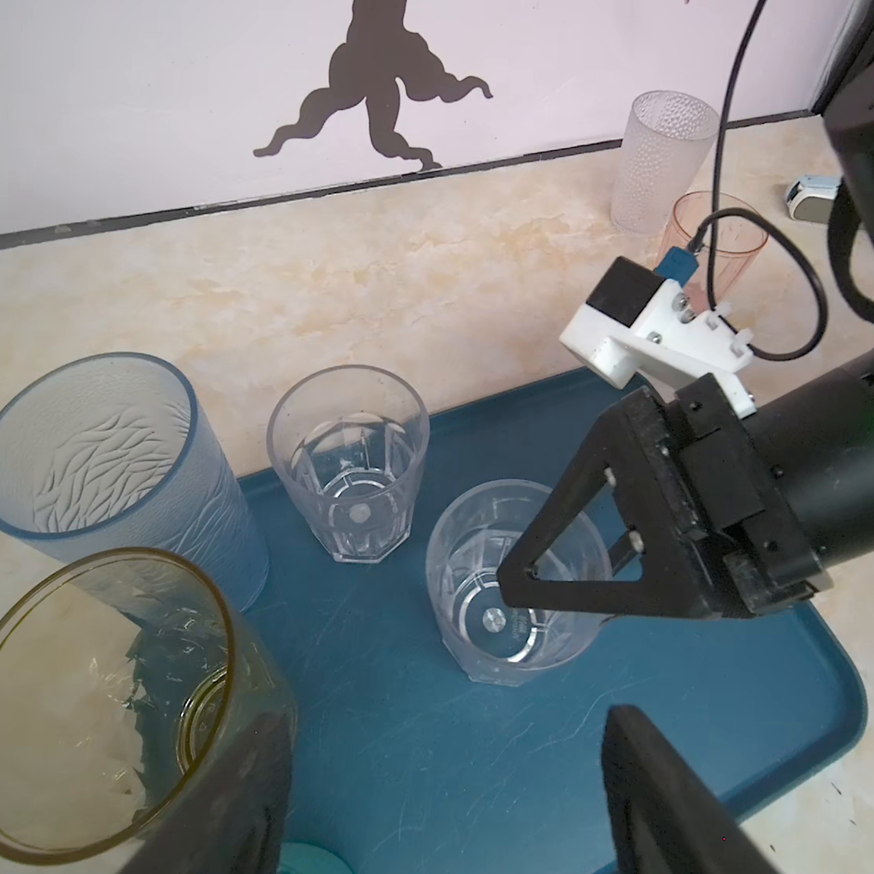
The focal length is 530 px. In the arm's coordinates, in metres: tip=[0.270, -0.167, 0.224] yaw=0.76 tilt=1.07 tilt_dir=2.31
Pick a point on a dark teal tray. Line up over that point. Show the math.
Dark teal tray: at (446, 772)
Going straight down, the gripper lands at: (423, 800)
Error right in the picture ≈ 0.012 m
Error up in the picture ≈ 0.011 m
Picture right, in the arm's axes = (cos(yaw), sin(yaw)) = (cos(0.76), sin(0.76)) = (0.725, 0.689)
Picture up, in the arm's axes = (-sin(yaw), cos(yaw)) = (-0.689, 0.725)
Move = error right * picture right + error up * picture up = 0.012 * (0.725, 0.689) + 0.011 * (-0.689, 0.725) = (0.001, 0.016) m
New position = tip + move = (0.270, -0.167) + (0.001, 0.016) = (0.271, -0.151) m
Distance to move = sqrt(0.001^2 + 0.016^2) = 0.016 m
Lined up to begin with (within 0.02 m)? 0.016 < 0.02, so yes
